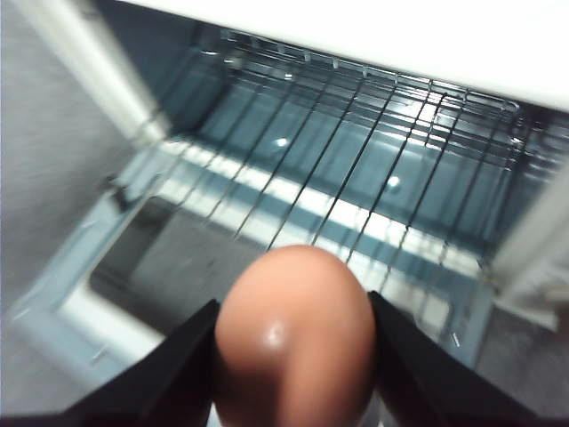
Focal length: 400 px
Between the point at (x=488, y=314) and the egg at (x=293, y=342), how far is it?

Approximately 0.233 m.

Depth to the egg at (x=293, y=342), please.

Approximately 0.088 m.

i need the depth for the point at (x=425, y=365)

Approximately 0.081 m.

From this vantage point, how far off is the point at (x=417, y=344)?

Approximately 0.089 m.

